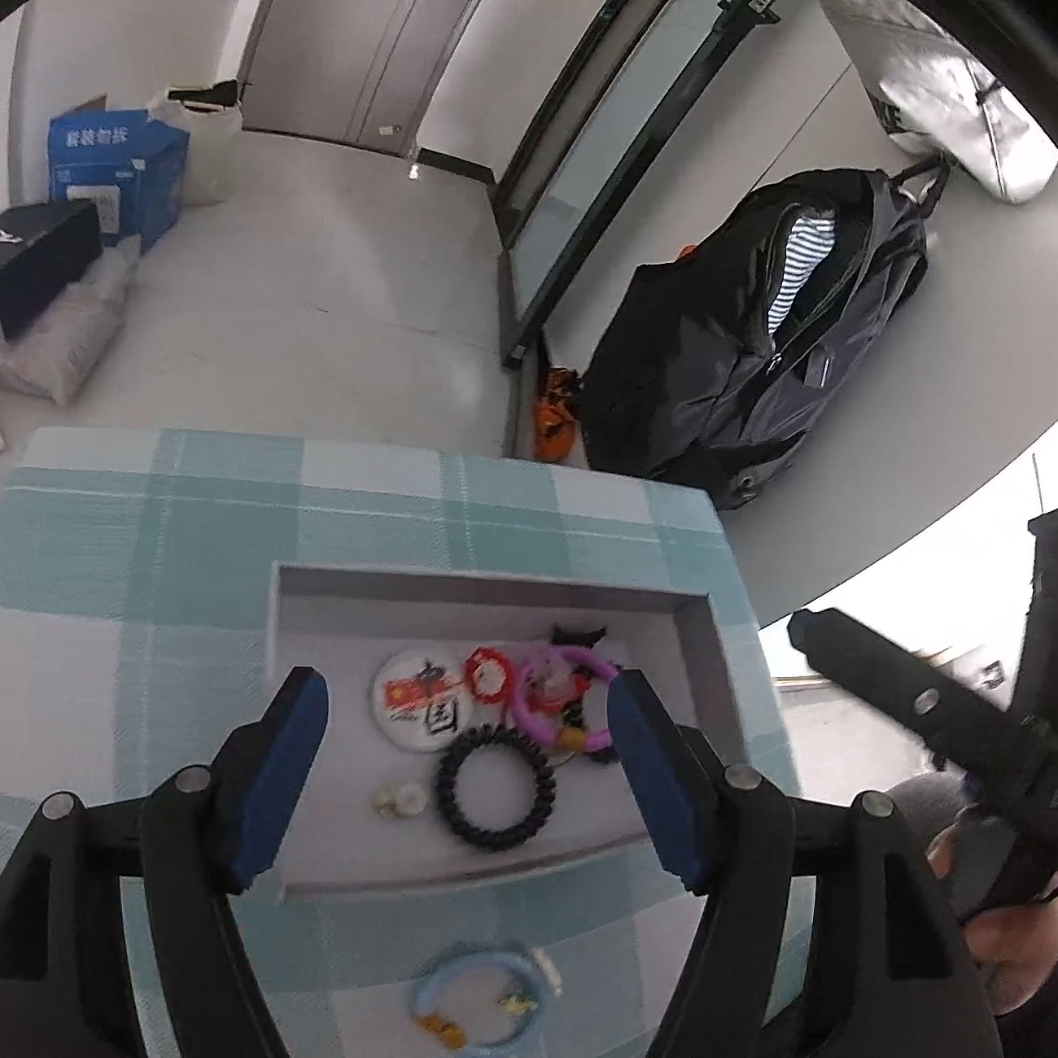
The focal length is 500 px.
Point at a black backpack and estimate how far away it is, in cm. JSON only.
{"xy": [711, 402], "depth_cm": 41.4}
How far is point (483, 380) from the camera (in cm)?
101.5
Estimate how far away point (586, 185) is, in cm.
84.4
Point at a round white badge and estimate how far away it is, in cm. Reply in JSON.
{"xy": [422, 703], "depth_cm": 19.3}
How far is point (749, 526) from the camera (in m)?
0.506
